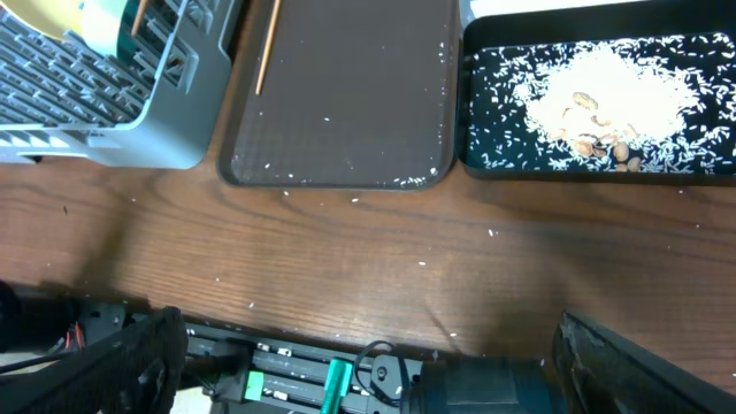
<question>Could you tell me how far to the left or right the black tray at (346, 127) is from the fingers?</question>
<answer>left by 2.4 cm</answer>
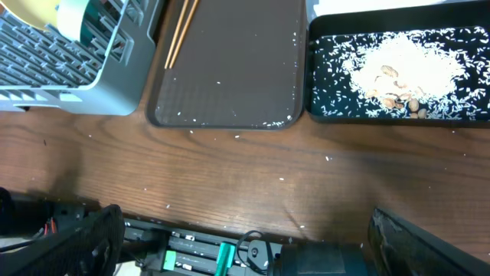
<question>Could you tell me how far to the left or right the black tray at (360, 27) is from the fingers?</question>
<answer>right by 19.4 cm</answer>
